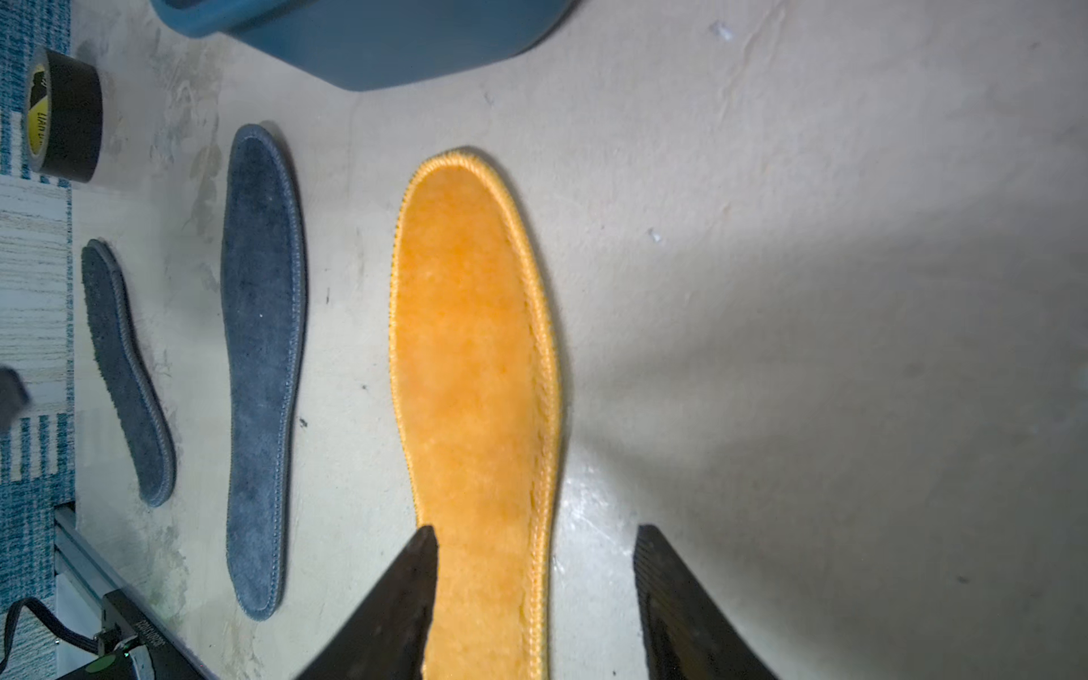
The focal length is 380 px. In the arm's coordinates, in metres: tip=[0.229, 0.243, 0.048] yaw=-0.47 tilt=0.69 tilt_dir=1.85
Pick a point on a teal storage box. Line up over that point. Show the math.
Teal storage box: pixel (364, 43)
Going straight down, the gripper lands at: (595, 501)
Offset right in the picture: about -0.071 m
Offset up in the picture: about 0.147 m
Picture right, in the arm's axes = (cos(yaw), sin(yaw)) = (cos(-0.47), sin(-0.47)) = (0.892, -0.453)
Picture up, in the arm's axes = (-sin(yaw), cos(yaw)) = (0.453, 0.892)
Move = offset right * picture right + offset up * picture up = -0.071 * (0.892, -0.453) + 0.147 * (0.453, 0.892) = (0.003, 0.163) m
New position = tip + move = (0.229, 0.243) + (0.003, 0.163) = (0.232, 0.406) m
Length of the move = sqrt(0.003^2 + 0.163^2) = 0.163 m
Lined up to begin with (within 0.02 m)? 0.163 >= 0.02, so no
